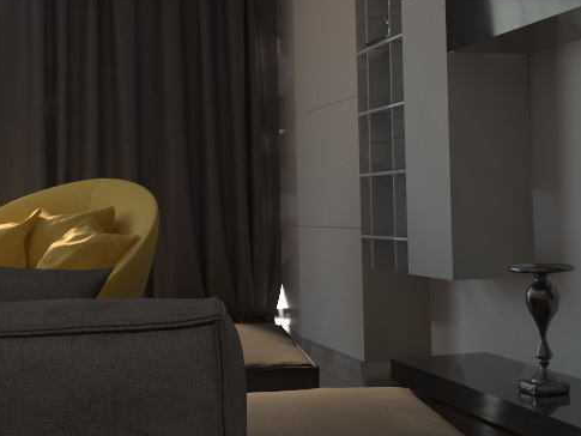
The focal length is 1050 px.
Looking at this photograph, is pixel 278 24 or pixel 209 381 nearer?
pixel 209 381

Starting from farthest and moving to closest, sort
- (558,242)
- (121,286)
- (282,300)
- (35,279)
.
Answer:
(282,300)
(121,286)
(558,242)
(35,279)

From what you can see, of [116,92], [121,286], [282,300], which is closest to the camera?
[121,286]

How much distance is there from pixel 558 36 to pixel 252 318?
14.1 feet

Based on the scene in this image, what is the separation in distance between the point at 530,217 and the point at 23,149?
3.78 meters

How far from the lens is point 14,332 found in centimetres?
147

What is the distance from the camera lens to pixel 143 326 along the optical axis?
1.49 m

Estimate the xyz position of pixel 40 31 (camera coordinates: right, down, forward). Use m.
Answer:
(-1.66, -1.24, 7.00)

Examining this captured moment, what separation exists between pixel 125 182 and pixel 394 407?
376 cm

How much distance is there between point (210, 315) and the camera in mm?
1494

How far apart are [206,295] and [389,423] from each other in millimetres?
5690

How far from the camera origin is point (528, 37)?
406cm

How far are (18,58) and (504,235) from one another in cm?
390

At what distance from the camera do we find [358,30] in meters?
5.52

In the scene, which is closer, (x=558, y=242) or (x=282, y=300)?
(x=558, y=242)

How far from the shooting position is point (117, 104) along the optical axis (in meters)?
7.25

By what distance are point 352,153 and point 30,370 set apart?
425 cm

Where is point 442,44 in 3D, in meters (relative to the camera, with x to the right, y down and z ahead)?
(0.65, -0.74, 4.46)

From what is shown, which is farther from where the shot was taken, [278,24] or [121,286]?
[278,24]

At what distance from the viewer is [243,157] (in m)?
7.53

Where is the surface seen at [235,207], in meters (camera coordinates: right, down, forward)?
(-0.40, -0.08, 7.59)

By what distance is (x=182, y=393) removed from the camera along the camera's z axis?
1.48 metres

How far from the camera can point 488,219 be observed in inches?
177
